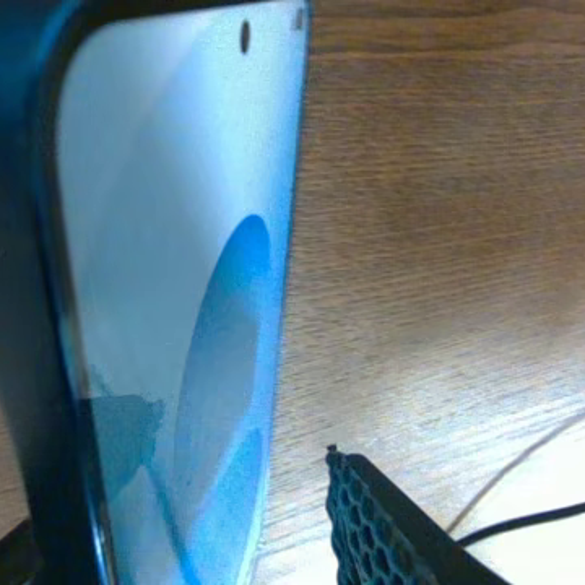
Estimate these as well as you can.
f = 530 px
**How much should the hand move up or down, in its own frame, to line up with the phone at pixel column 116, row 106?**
6.3 cm up

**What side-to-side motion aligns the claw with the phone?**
1.8 cm to the left

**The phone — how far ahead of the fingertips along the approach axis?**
0.9 cm

